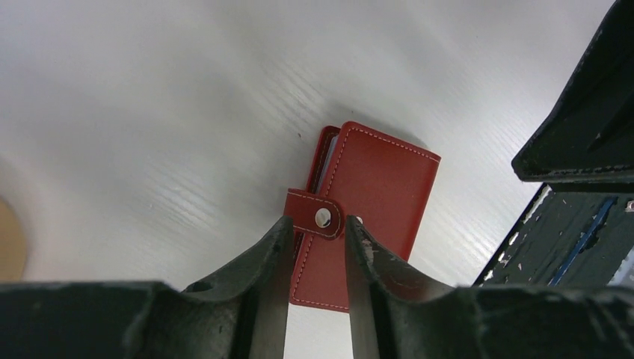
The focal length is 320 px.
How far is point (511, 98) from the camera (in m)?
0.23
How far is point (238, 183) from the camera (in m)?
0.18
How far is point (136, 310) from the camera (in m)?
0.03
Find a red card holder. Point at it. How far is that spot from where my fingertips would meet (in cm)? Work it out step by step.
Where the fingertips would meet: at (317, 220), depth ≈ 14.9 cm
Red card holder: at (377, 179), depth ≈ 18.1 cm
Ahead = object depth − fingertip depth = 18.1 − 14.9 = 3.2 cm
Right of the fingertips ≈ 3.3 cm
Down from the fingertips ≈ -1.9 cm
Total distance = √(ahead² + right² + down²) = √(3.2² + 3.3² + (-1.9)²) = 5.0 cm
